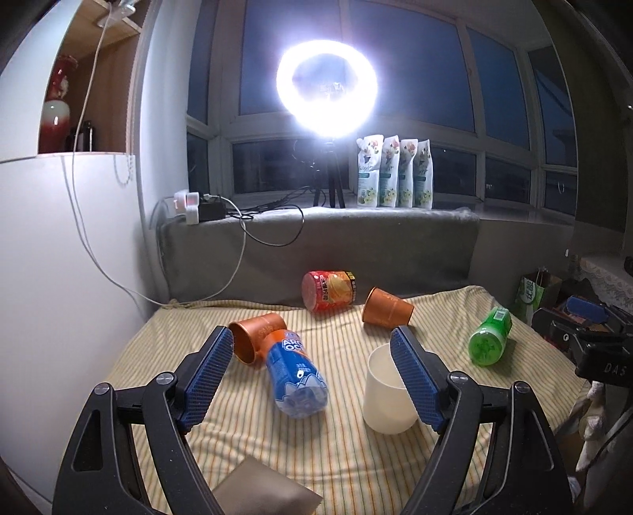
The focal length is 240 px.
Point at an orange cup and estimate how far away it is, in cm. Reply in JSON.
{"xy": [385, 310], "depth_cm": 41.8}
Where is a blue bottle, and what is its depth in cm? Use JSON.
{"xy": [300, 390], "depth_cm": 24.4}
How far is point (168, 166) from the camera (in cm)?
61.8
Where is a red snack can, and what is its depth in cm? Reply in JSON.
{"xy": [324, 290], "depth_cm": 48.1}
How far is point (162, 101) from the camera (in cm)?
50.0
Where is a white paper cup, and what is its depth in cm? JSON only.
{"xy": [390, 412], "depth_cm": 20.8}
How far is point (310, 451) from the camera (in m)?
0.21
